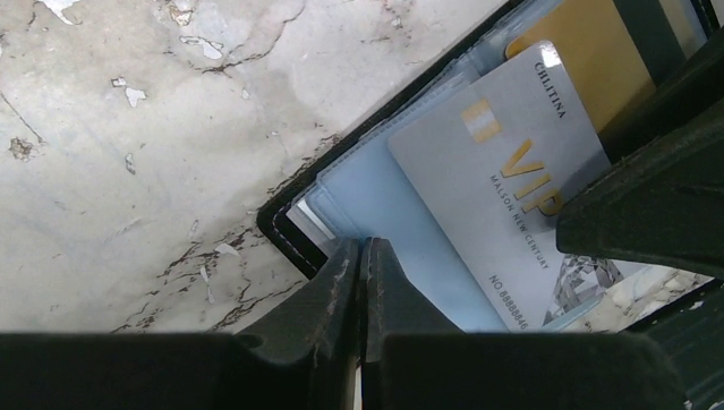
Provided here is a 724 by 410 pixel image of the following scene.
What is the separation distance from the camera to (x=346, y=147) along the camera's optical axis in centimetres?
14.7

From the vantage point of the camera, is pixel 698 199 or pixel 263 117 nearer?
pixel 698 199

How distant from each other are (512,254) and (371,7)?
0.291 feet

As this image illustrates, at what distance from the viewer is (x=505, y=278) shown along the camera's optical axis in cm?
16.1

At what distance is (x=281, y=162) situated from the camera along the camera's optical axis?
14.4 centimetres

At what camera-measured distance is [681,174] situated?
11.5cm

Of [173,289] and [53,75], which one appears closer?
[53,75]

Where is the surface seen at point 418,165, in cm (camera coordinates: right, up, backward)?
(1.7, 1.2, -14.8)

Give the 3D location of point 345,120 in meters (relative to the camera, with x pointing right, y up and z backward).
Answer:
(-0.005, 0.025, -0.145)

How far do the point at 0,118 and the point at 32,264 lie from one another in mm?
39

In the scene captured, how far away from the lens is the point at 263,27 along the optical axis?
133mm

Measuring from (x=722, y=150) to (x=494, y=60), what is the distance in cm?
6.6

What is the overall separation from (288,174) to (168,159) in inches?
1.30

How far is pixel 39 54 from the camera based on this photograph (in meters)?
0.124

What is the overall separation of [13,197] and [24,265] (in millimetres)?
19

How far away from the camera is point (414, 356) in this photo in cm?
3.4

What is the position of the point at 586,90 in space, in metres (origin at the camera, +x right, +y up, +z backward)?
(0.070, 0.036, -0.148)

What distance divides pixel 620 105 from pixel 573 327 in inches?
3.41

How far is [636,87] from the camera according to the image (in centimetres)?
15.2

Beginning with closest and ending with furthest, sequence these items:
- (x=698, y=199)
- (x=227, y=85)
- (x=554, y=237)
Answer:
1. (x=698, y=199)
2. (x=227, y=85)
3. (x=554, y=237)

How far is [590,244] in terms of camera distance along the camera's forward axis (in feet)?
0.441

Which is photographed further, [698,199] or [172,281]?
[172,281]

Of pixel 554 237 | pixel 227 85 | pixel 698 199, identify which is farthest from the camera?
pixel 554 237
